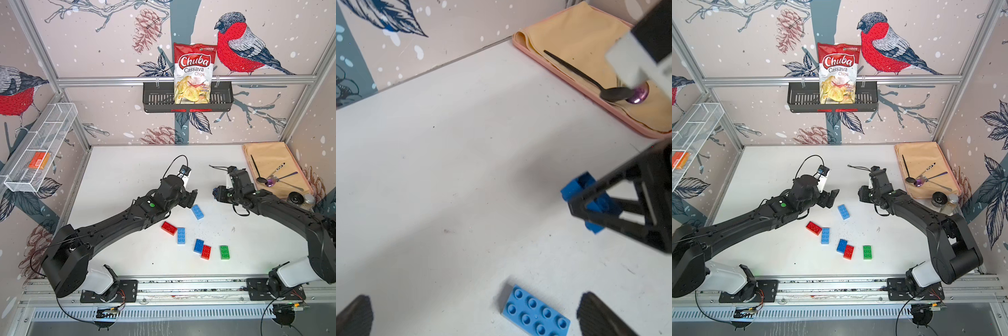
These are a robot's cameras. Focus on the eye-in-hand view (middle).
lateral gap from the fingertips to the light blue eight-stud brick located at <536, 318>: right 2.5 in
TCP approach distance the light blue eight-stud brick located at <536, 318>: 3.3 in
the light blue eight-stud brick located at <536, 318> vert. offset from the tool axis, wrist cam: down 5.5 in
